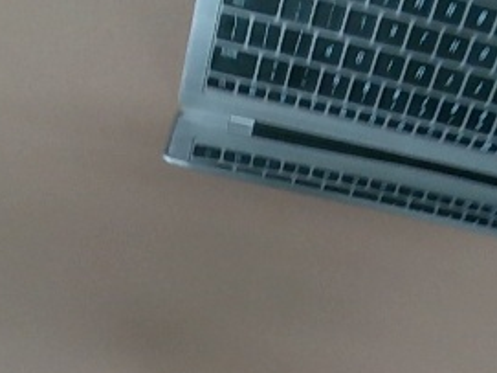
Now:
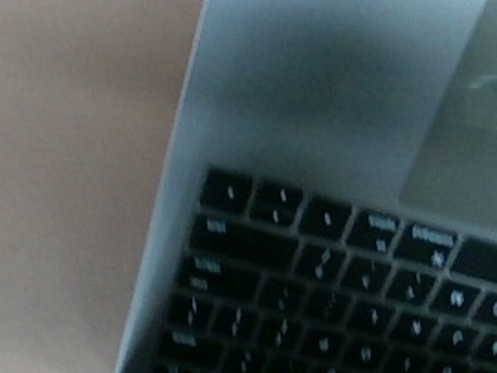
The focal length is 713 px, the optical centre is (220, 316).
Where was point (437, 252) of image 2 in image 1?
out of view
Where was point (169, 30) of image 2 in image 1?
out of view
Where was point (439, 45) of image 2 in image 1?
out of view
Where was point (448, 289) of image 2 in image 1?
out of view
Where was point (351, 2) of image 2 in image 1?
out of view
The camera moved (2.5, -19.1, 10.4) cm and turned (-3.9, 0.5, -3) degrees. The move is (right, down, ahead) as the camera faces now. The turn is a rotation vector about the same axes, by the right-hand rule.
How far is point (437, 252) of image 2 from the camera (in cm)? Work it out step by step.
Same point in image 1: out of view, so can't triangulate
Estimated depth ~ 27.1 cm
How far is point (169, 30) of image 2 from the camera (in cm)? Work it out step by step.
Same point in image 1: out of view, so can't triangulate
Estimated depth ~ 23.3 cm
